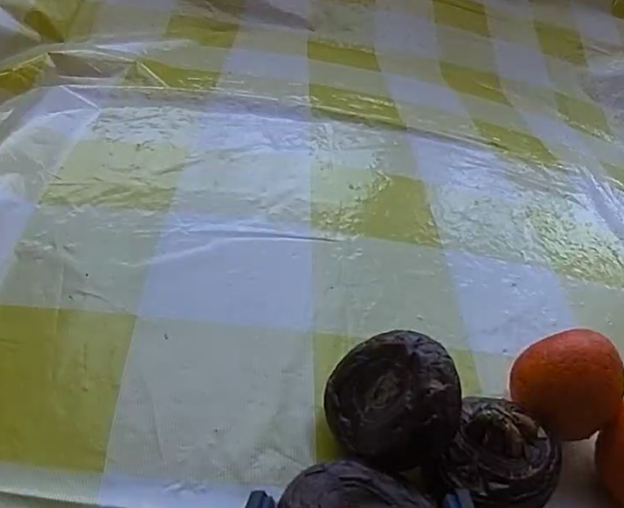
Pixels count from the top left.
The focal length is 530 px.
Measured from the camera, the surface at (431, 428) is 118 mm away.
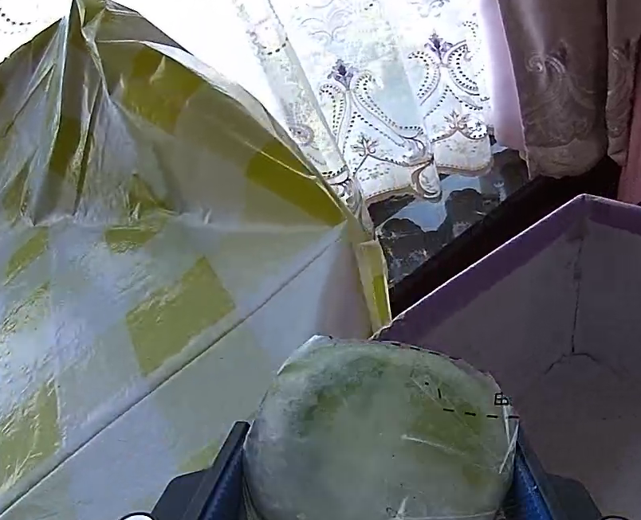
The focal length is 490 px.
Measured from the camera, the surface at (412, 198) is 1158 mm away.
